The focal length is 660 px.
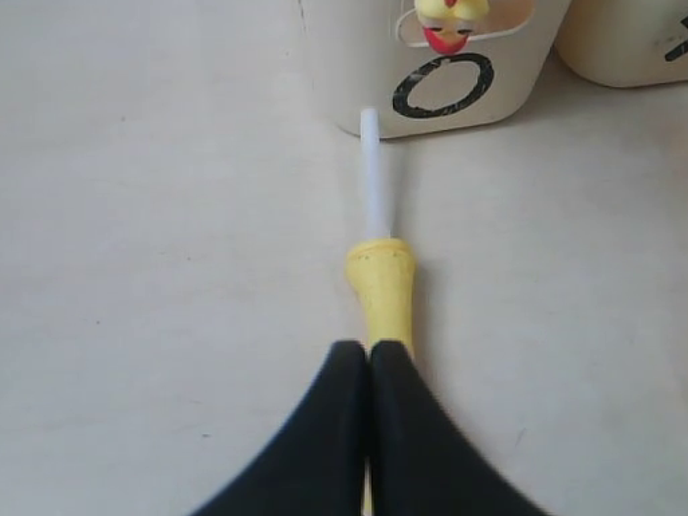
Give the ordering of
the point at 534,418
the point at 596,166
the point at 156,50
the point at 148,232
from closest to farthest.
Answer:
the point at 534,418 → the point at 148,232 → the point at 596,166 → the point at 156,50

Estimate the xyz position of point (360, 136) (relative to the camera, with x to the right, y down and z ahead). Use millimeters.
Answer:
(11, -85, 453)

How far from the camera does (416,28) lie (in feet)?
1.157

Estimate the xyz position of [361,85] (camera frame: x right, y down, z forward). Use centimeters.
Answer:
(1.1, -10.5, 39.4)

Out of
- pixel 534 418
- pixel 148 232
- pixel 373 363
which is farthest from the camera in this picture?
pixel 148 232

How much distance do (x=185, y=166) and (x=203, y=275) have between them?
0.277 ft

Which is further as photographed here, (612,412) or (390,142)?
(390,142)

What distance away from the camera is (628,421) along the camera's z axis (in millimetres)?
355

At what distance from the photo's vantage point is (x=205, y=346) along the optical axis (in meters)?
0.374

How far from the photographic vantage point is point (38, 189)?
1.402 feet

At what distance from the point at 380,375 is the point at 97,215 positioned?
357 millimetres

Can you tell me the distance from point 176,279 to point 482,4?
0.816 feet

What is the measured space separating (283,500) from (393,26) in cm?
31.7

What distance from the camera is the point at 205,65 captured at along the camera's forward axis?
487 mm

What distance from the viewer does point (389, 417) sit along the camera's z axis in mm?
91

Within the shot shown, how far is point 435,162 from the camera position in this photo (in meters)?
0.443

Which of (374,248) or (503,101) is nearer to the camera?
(374,248)

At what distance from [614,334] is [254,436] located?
20.9 cm

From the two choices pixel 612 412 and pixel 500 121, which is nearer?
pixel 612 412

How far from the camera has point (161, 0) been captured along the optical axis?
522mm

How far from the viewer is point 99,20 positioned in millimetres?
509

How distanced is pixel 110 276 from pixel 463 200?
22.3cm

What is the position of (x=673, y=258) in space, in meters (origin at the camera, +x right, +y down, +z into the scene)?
(0.204, 0.000, 0.406)
